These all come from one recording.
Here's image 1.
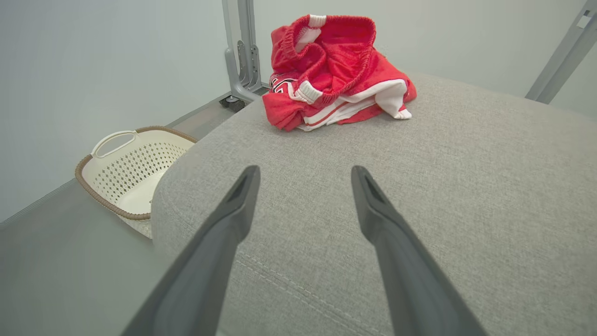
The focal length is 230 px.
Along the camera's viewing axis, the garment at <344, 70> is twenty-eight centimetres out.
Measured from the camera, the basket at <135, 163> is sixty-three centimetres away.
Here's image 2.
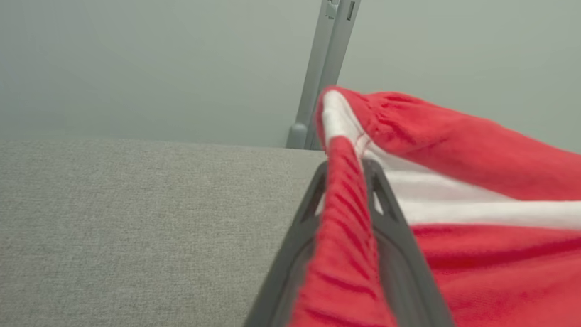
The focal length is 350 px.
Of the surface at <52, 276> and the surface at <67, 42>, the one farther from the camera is the surface at <67, 42>.
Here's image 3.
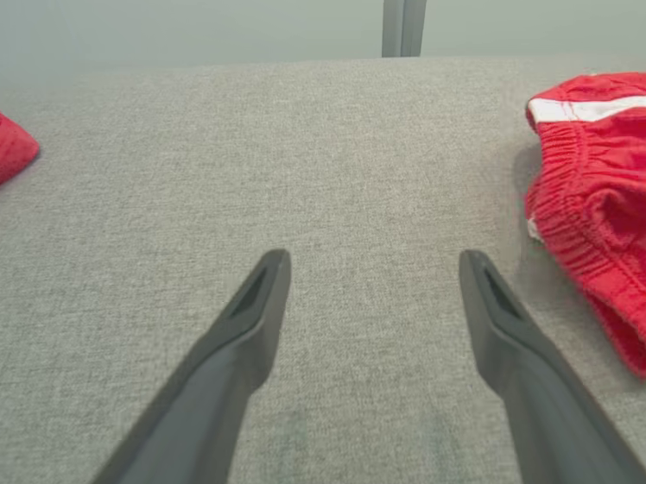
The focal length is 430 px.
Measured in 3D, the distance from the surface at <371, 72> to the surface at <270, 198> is nineteen centimetres.
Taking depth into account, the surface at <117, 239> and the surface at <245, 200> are six centimetres apart.
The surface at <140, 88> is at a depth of thirty-four centimetres.
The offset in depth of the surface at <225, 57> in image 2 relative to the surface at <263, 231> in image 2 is thirty-four centimetres.
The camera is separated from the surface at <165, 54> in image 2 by sixty-two centimetres.
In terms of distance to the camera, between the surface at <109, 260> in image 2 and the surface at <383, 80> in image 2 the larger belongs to the surface at <383, 80> in image 2.
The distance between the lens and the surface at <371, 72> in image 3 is thirty-five centimetres.
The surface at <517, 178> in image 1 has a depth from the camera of twenty-three centimetres.
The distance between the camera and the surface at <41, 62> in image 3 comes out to sixty-six centimetres.
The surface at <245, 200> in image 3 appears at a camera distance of twenty-two centimetres.
